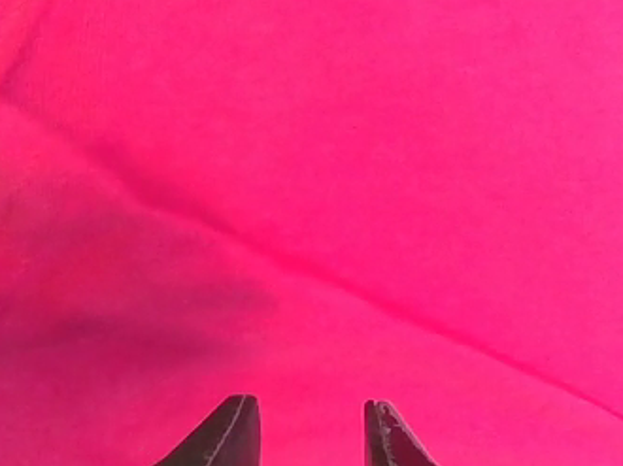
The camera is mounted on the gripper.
Prompt: What distance is the crimson-pink t-shirt near (489,116) from the camera at, in millimeters? Answer in a sentence.
Response: That's 214 mm.

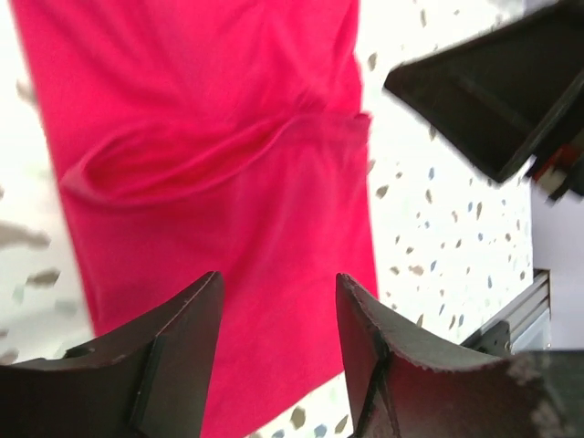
Prompt: What distance is the cloth near (210,210) from the camera at, in millimeters? Answer in a sentence.
Response: That's 214 mm.

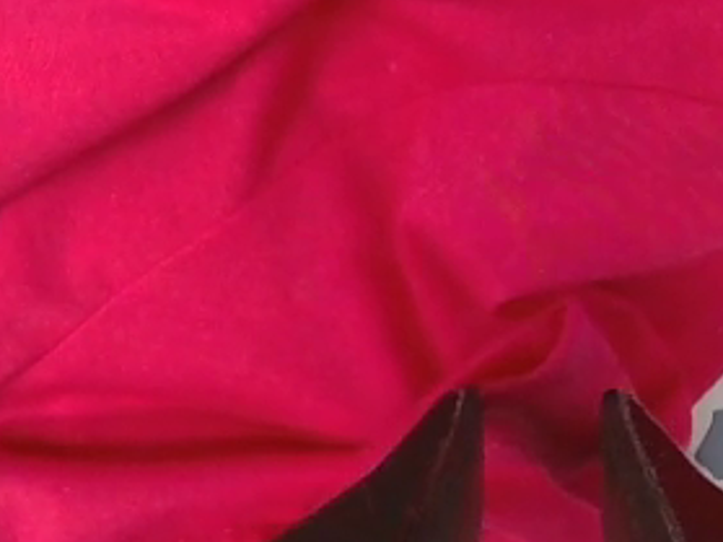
Prompt: What distance is the shirt near (345,50) from the camera at, in millimeters? Answer in a sentence.
Response: That's 174 mm.

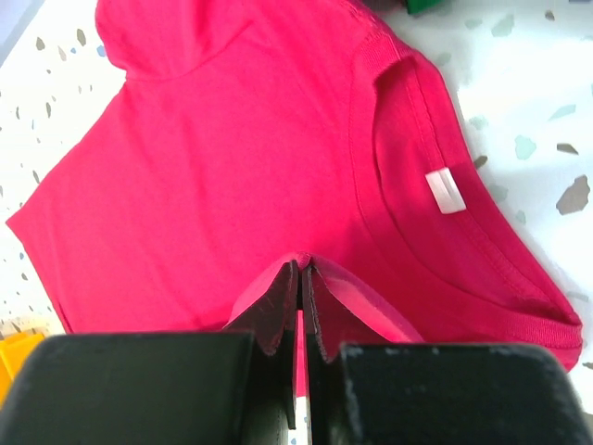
Prompt: What distance is the shirt near (269,185) from the camera at, in millimeters? Answer in a sentence.
Response: That's 293 mm.

